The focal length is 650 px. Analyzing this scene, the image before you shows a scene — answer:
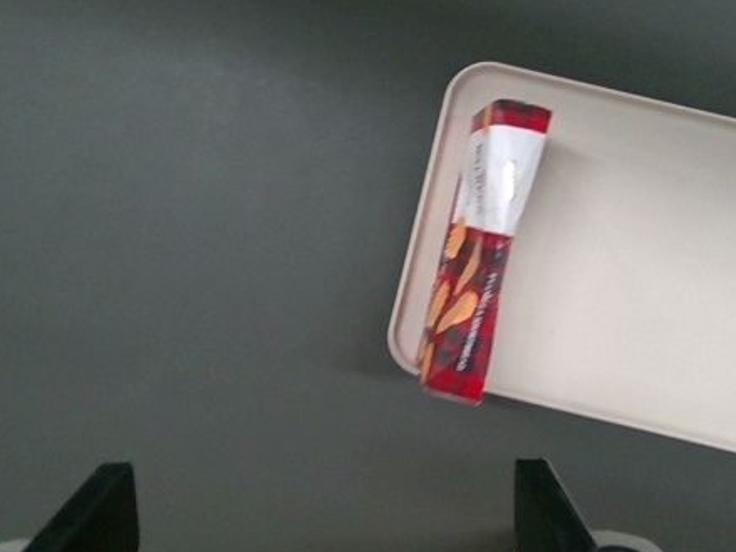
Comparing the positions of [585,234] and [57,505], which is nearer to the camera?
[585,234]

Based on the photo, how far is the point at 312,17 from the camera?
53.6 centimetres

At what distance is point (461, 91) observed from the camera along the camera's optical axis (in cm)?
53.2

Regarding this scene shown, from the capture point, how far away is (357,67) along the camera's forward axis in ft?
1.76

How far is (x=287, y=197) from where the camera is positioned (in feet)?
1.81

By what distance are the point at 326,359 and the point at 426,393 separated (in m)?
0.09

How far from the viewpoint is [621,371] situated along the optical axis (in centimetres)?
54.8

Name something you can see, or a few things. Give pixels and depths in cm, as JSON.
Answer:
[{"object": "box", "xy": [478, 249], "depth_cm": 45.7}]

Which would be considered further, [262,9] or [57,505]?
[57,505]

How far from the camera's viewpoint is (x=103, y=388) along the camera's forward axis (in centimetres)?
57.8

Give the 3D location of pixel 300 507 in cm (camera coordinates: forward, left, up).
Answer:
(57.7, 5.9, -20.3)

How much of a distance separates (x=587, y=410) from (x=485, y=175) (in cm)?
23.7

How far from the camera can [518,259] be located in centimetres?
54.4

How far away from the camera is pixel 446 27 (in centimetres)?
53.0

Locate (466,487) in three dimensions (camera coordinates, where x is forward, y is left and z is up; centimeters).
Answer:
(56.6, -8.5, -18.2)

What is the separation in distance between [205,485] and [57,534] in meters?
0.49

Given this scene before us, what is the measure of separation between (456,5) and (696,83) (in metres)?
0.20
